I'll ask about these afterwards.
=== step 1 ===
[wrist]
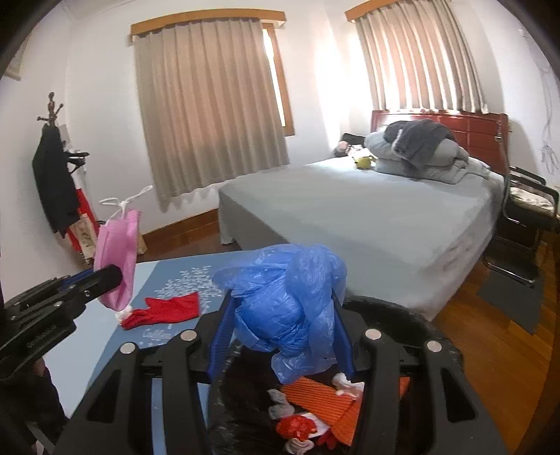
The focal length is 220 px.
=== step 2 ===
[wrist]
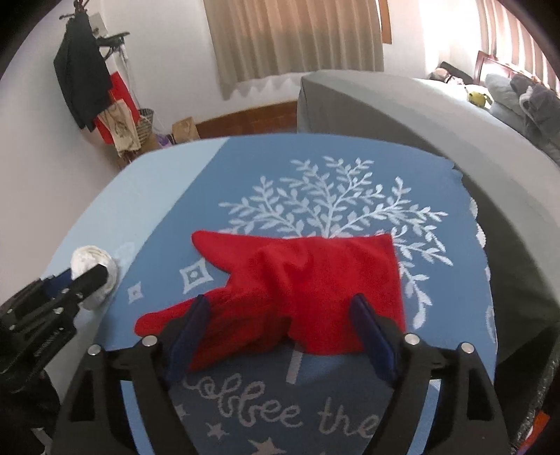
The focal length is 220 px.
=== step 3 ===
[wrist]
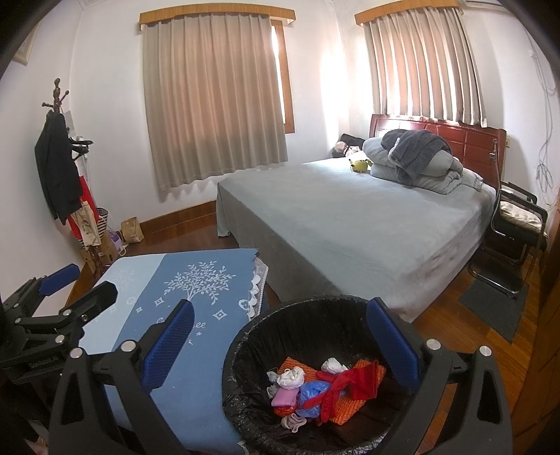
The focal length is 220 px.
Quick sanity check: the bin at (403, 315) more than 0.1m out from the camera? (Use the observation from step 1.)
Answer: Yes
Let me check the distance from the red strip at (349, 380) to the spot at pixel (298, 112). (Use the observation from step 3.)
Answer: About 2.83m
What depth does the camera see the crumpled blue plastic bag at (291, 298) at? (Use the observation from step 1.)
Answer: About 0.11m
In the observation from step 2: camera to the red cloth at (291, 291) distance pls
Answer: About 0.12m
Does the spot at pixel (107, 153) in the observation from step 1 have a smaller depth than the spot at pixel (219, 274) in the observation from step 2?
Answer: No
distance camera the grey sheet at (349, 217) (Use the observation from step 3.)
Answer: About 0.89m
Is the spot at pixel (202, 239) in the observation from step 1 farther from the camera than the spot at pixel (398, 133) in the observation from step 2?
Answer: Yes
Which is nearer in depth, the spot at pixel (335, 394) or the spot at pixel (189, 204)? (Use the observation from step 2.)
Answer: The spot at pixel (335, 394)
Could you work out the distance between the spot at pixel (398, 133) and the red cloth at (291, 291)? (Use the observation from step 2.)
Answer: About 0.61m
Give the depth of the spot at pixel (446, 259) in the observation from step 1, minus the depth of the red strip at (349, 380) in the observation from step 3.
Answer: 0.23m
